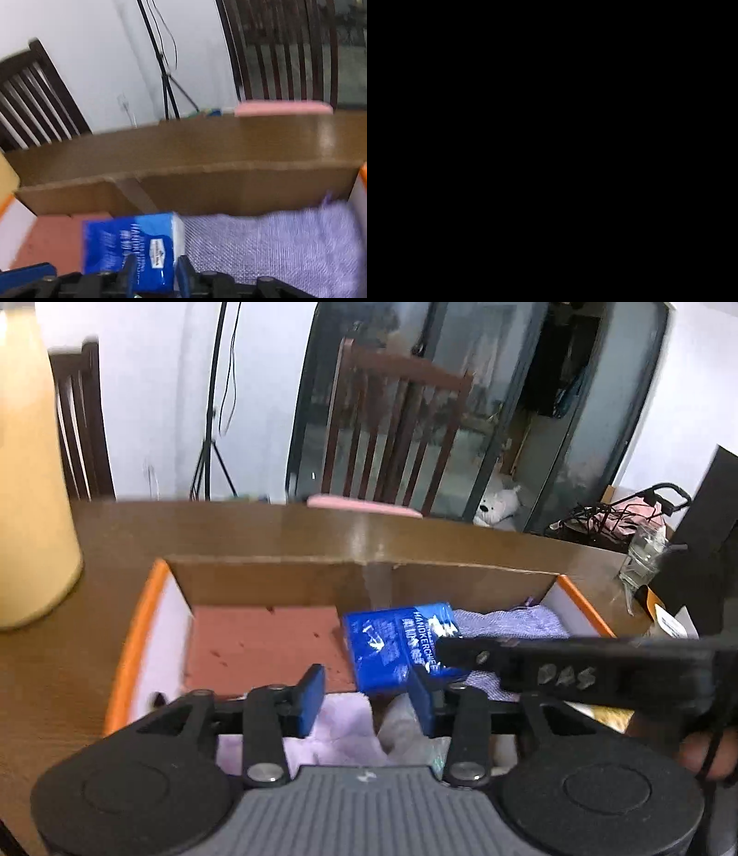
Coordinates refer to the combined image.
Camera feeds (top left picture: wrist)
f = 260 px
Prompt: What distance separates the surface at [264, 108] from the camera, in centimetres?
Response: about 90.7 cm

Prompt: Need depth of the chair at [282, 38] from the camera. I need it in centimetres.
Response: about 99.3 cm

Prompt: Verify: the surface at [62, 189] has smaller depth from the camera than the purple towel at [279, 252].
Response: nope

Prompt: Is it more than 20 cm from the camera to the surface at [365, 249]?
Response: nope

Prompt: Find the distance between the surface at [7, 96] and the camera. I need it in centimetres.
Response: about 67.7 cm

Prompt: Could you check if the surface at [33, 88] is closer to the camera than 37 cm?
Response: nope

